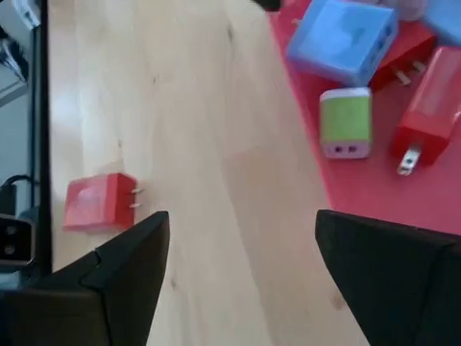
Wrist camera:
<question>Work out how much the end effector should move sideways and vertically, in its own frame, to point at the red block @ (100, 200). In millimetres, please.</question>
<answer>111 left, 59 down</answer>
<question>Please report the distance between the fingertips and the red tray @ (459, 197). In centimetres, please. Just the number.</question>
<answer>16.5</answer>
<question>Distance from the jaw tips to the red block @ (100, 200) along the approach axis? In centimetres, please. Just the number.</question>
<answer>14.3</answer>
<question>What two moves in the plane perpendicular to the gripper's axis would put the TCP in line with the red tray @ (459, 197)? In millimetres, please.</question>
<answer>141 right, 27 down</answer>
